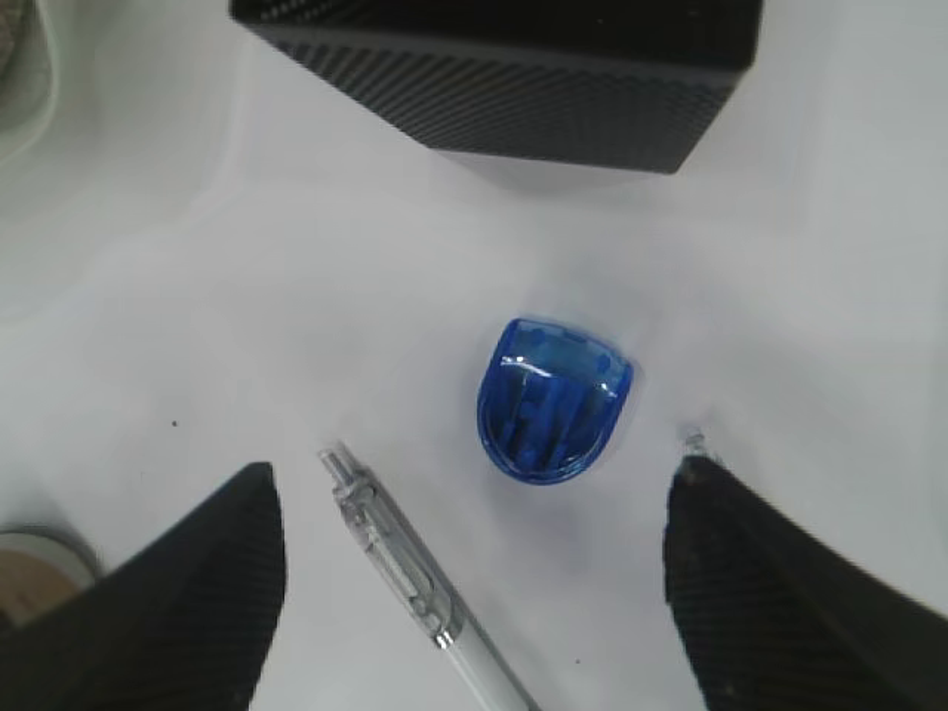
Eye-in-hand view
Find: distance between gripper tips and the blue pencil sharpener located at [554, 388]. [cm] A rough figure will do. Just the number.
7
